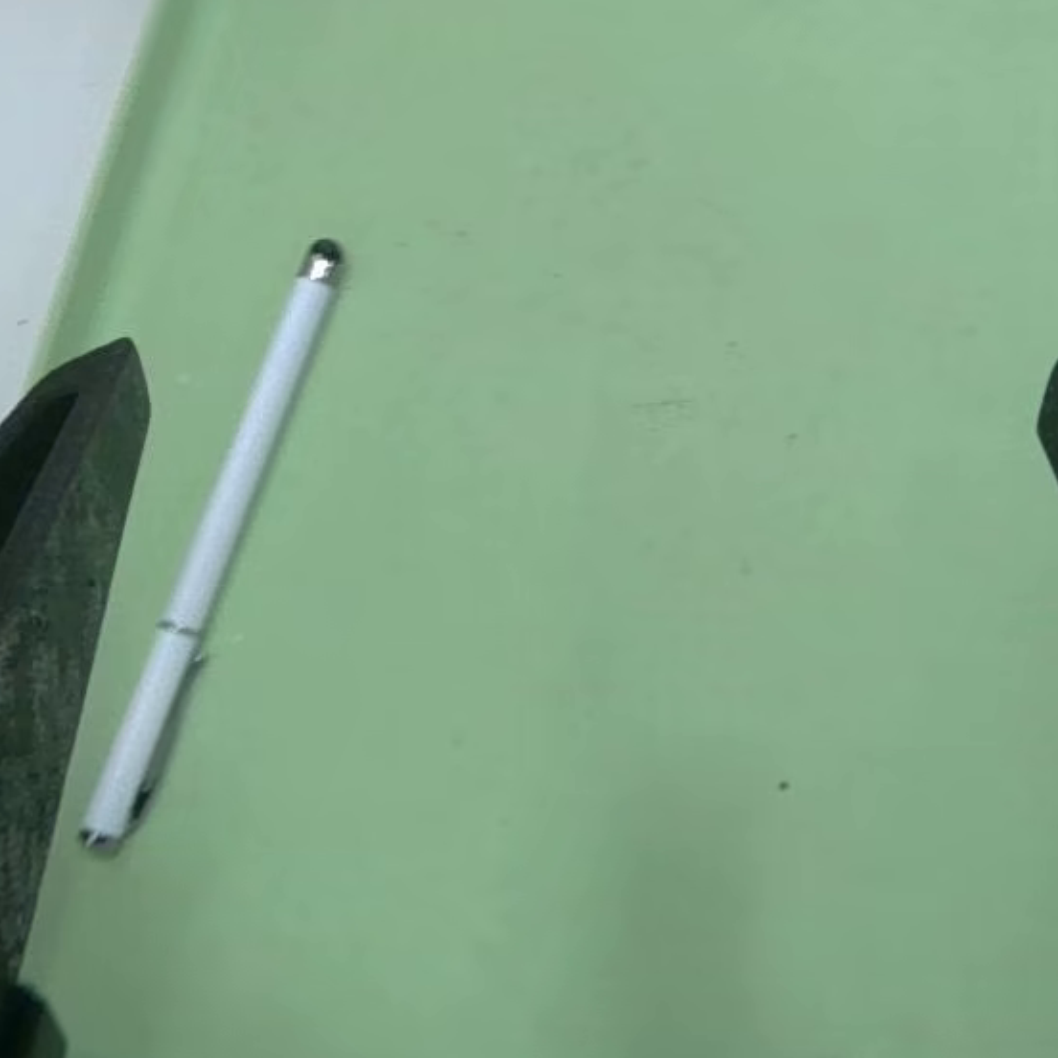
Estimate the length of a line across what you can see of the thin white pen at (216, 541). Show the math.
Actual span ≈ 14.0 cm
Edges: (101, 846), (330, 240)
Span in the image = √((330 − 101)² + (846 − 240)²) = 648 px
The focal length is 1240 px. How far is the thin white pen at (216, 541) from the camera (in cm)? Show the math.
Depth = focal length × actual span ÷ span in the image = 1240 × 14.0 ÷ 648 = 26.8 cm
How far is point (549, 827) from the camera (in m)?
0.240
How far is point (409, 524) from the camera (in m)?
0.264
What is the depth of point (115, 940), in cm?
25.5
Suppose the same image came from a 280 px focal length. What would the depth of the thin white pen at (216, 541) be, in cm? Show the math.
Depth = focal length × actual span ÷ span in the image = 280 × 14.0 ÷ 648 = 6.0 cm
